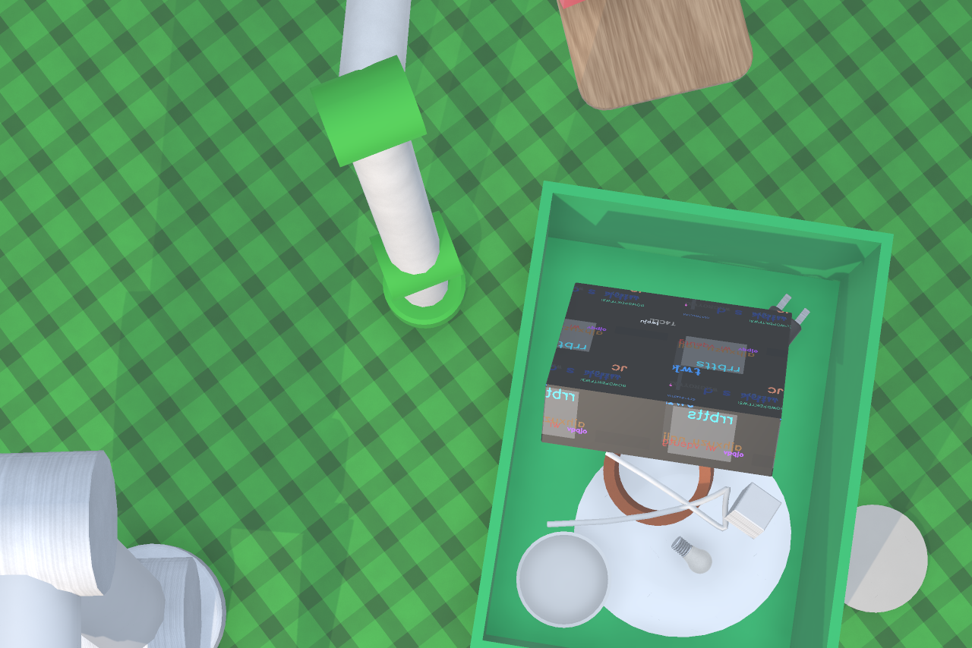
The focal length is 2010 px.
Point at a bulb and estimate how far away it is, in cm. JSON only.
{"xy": [692, 555], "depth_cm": 181.4}
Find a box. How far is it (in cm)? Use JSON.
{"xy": [668, 379], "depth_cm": 166.7}
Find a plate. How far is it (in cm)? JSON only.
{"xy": [662, 573], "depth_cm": 183.9}
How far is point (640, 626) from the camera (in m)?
1.841
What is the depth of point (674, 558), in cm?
183.5
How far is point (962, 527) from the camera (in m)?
1.885
